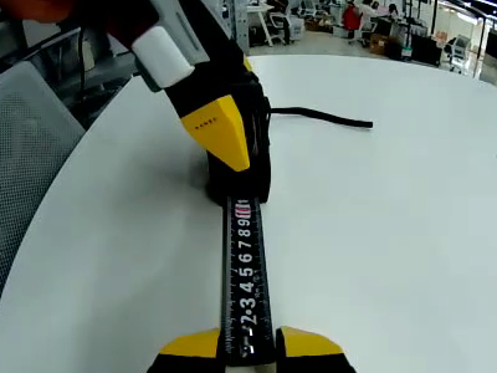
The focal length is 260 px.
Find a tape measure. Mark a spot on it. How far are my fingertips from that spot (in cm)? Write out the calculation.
Where the fingertips would meet: pixel (262, 324), depth ≈ 12.5 cm
Tape measure: pixel (247, 333), depth ≈ 11.3 cm
Ahead = object depth - fingertip depth = 11.3 - 12.5 = -1.2 cm
Right of the fingertips ≈ -0.7 cm
Down from the fingertips ≈ -0.1 cm
Distance = √(ahead² + right² + down²) = √((-1.2)² + (-0.7)² + (-0.1)²) = 1.4 cm
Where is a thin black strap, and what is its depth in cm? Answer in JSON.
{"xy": [306, 112], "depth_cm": 29.8}
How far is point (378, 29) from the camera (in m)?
3.673
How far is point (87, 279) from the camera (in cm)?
15.5
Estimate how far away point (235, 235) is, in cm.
16.3
